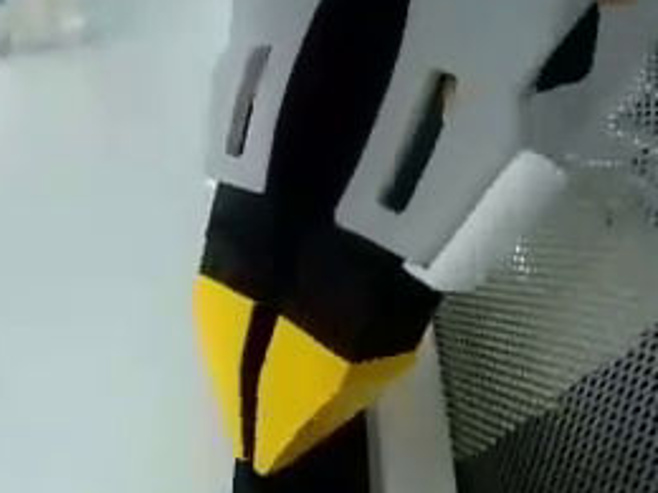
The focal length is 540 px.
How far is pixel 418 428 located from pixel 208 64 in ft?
1.164

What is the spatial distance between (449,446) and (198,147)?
0.715 feet

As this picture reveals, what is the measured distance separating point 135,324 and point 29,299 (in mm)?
53

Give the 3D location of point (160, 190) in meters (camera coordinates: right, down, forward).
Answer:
(-0.084, -0.031, 0.263)

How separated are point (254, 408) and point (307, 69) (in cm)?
7.8

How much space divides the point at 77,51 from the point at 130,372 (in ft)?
1.371

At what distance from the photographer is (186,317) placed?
0.642 ft

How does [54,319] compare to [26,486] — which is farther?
[54,319]

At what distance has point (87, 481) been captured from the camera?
13.9 centimetres

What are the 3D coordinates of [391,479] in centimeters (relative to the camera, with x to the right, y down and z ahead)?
(1.9, 6.9, 14.9)

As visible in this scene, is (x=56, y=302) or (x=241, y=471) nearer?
(x=241, y=471)

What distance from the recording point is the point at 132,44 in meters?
0.474

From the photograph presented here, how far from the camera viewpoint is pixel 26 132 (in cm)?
32.2

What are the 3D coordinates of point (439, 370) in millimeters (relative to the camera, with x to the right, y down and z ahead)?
(39, 43, 183)

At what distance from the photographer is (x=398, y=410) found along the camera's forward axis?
0.168m

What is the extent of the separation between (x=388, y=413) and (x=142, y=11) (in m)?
0.599

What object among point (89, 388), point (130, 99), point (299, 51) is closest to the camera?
point (299, 51)

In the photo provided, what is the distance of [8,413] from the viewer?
155 mm

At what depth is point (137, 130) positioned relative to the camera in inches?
12.53

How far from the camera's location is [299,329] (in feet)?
0.356

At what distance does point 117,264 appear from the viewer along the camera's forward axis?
21.7 centimetres

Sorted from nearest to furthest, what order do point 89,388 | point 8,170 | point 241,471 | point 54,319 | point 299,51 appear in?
point 299,51 < point 241,471 < point 89,388 < point 54,319 < point 8,170

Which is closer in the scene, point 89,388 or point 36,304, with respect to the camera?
point 89,388
